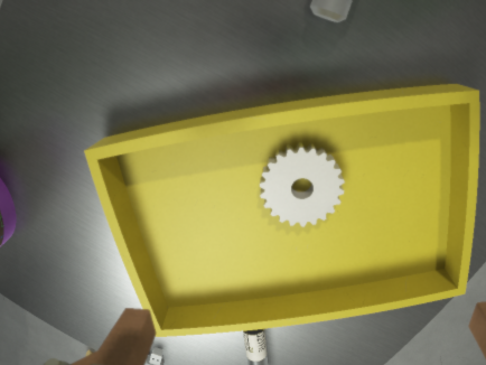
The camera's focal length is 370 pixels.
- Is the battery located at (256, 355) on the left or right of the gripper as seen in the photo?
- Left
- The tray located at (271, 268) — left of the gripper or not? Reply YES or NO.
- YES
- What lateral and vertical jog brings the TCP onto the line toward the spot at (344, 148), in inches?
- Right: 0.8 inches and up: 1.2 inches
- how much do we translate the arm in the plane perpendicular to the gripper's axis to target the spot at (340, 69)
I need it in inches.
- Right: 0.7 inches and up: 2.7 inches
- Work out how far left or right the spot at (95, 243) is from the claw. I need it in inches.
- Left: 5.0 inches
